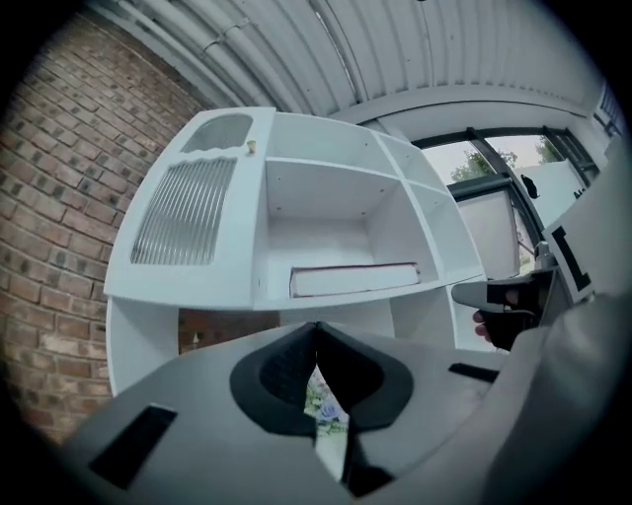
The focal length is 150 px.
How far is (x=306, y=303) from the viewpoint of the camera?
220mm

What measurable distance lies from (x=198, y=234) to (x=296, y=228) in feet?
1.180

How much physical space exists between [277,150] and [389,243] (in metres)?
0.607

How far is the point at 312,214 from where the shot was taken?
55.2 centimetres

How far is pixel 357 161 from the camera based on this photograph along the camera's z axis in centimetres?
65.2

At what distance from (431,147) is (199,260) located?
217.1 centimetres

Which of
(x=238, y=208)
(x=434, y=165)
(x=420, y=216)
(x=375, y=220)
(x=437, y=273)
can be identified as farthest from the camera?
(x=434, y=165)

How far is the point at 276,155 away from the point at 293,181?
340mm

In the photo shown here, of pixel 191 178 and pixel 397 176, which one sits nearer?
pixel 191 178

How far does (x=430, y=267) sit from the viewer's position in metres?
0.324

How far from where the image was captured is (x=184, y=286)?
0.175m

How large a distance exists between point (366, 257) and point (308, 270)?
37.2 cm

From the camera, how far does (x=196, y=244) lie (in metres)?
0.213

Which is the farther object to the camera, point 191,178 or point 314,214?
point 314,214

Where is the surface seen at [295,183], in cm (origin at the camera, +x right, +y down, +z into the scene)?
(-5.7, -18.8, 40.3)

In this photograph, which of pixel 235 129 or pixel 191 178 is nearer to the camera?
pixel 191 178

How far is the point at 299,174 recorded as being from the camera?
0.372m

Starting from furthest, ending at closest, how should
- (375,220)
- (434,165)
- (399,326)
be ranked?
(434,165), (375,220), (399,326)

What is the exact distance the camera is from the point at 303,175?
0.377m

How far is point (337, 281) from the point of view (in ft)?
0.853

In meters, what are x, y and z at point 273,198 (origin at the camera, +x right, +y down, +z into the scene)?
(-0.134, -0.161, 0.448)

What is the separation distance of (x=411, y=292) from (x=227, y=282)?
321mm

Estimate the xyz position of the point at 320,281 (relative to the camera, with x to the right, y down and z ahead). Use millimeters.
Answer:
(8, 56, 255)
